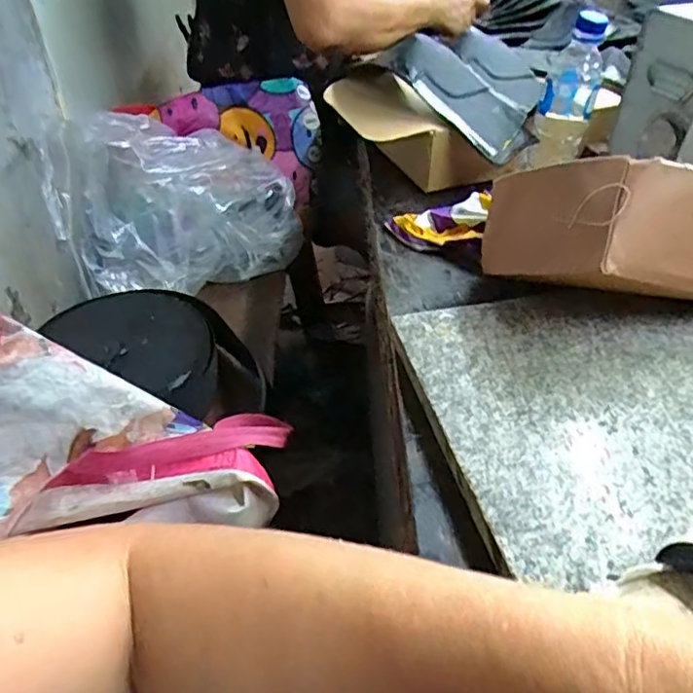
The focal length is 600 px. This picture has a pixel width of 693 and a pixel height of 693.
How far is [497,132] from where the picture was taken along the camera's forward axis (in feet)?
2.208

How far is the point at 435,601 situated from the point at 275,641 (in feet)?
0.222

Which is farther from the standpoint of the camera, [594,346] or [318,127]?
[318,127]

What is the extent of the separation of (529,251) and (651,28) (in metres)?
0.333

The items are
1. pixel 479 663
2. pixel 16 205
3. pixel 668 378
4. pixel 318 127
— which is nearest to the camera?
pixel 479 663

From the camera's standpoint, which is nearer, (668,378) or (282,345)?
(668,378)

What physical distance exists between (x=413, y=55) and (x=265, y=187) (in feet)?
1.138

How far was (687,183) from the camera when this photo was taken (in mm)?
418

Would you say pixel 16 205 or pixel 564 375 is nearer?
pixel 564 375

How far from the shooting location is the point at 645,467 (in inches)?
15.40

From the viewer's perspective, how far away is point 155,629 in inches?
9.75

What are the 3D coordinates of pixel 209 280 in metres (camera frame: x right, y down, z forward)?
(-0.213, -0.102, 0.937)

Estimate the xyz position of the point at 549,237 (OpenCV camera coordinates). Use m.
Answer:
(0.155, -0.083, 0.461)

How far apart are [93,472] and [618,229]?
0.467m

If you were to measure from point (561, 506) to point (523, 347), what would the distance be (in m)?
0.144

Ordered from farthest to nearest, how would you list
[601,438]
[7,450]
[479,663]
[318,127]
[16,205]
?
1. [318,127]
2. [16,205]
3. [7,450]
4. [601,438]
5. [479,663]

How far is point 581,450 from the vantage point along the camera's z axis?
400mm

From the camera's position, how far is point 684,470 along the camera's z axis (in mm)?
391

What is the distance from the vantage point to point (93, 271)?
832 mm

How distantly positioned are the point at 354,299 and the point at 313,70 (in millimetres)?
739

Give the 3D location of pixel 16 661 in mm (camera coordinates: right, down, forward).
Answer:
(-119, 113, 217)

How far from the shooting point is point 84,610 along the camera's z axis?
23.5 cm

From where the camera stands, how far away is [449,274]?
57.0 cm
